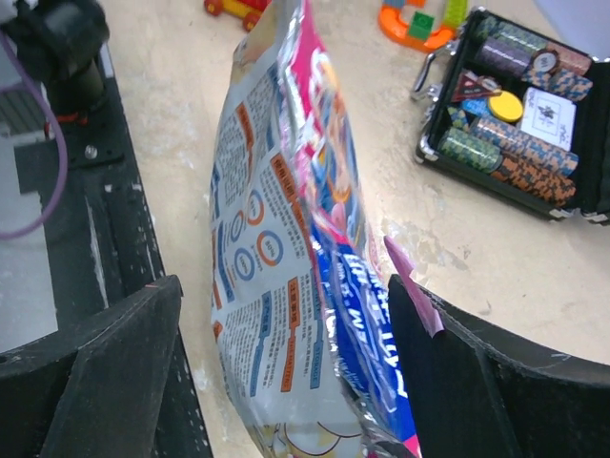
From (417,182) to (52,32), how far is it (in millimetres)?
432

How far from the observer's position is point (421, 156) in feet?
1.750

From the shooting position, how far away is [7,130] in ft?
1.534

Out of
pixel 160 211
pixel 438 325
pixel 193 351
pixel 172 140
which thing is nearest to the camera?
pixel 438 325

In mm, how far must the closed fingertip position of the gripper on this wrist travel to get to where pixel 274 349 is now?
116

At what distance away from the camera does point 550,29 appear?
0.713 m

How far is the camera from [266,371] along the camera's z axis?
9.77 inches

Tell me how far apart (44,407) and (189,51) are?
0.586 meters

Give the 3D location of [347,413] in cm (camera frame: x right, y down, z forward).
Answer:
(1.9, 8.5, 18.9)

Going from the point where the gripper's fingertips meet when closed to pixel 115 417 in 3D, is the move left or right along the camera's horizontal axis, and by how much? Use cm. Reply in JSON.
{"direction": "left", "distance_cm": 3.4}

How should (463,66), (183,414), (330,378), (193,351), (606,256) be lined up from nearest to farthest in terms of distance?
(330,378) → (183,414) → (193,351) → (606,256) → (463,66)

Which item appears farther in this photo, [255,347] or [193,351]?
[193,351]

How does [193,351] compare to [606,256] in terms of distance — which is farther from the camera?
[606,256]

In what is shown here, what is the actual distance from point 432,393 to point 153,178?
444 mm

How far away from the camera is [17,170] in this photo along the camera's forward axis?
45.0 centimetres

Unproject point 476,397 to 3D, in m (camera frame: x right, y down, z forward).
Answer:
(0.033, 0.032, 0.080)

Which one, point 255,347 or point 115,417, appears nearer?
point 115,417

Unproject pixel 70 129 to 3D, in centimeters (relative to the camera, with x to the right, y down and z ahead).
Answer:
(-27.9, -11.8, 47.7)

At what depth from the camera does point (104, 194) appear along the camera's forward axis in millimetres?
459

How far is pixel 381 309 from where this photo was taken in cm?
20.3

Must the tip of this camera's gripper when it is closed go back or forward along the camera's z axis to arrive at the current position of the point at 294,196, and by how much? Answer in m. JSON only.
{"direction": "forward", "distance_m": 0.105}

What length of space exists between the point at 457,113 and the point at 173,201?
0.373m

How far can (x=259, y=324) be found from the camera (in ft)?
0.914

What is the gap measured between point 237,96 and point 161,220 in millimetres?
201

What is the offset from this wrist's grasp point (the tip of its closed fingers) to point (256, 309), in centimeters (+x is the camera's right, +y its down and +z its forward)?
(-2.5, 2.8, 14.0)

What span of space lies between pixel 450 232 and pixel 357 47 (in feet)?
1.013

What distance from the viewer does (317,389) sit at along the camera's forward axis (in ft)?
0.688
